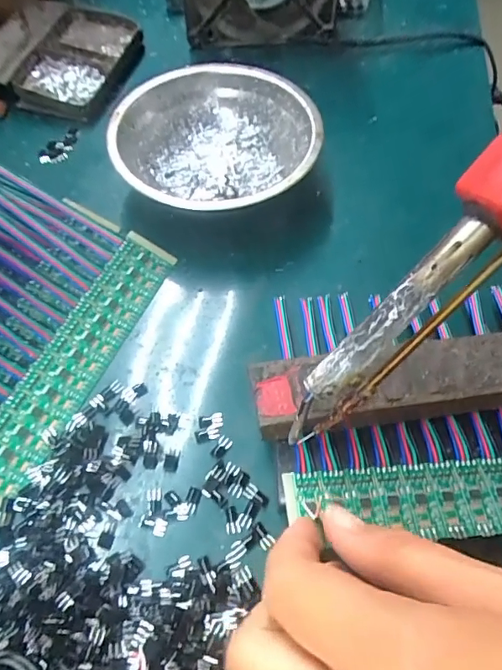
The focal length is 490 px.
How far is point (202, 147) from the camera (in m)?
0.289
